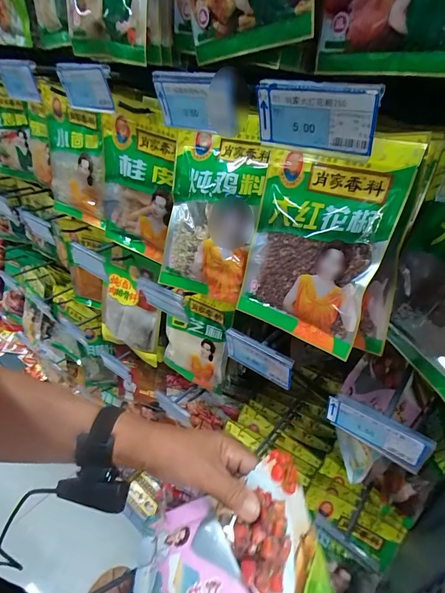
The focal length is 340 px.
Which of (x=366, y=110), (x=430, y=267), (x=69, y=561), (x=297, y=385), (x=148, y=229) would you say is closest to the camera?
(x=366, y=110)

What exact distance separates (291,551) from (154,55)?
18.85 inches

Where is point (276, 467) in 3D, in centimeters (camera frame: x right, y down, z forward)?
(5.1, 16.1, 32.0)

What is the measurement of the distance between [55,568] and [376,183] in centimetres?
140.8

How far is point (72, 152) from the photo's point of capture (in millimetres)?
524

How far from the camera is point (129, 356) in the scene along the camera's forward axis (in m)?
0.728

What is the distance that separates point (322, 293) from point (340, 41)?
8.19 inches

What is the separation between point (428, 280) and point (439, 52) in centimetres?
18.0

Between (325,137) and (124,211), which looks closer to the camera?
(325,137)

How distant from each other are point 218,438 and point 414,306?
0.237 m

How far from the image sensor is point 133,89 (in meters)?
0.389

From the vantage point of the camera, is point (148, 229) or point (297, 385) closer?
point (148, 229)

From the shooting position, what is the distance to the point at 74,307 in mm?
858

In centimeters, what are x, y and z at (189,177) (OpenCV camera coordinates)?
(-3.5, -12.8, 36.6)

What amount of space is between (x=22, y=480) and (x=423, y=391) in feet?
5.160

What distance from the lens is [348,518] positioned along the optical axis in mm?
475

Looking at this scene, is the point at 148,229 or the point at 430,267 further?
the point at 148,229

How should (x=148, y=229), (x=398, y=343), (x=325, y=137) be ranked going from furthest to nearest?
1. (x=148, y=229)
2. (x=398, y=343)
3. (x=325, y=137)

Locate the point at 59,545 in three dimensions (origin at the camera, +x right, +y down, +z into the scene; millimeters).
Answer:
(-535, 818, 1117)

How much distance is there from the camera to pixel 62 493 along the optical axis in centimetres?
36.0

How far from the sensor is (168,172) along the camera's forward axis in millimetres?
437

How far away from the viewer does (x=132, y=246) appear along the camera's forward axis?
523 mm

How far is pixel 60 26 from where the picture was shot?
0.419 metres
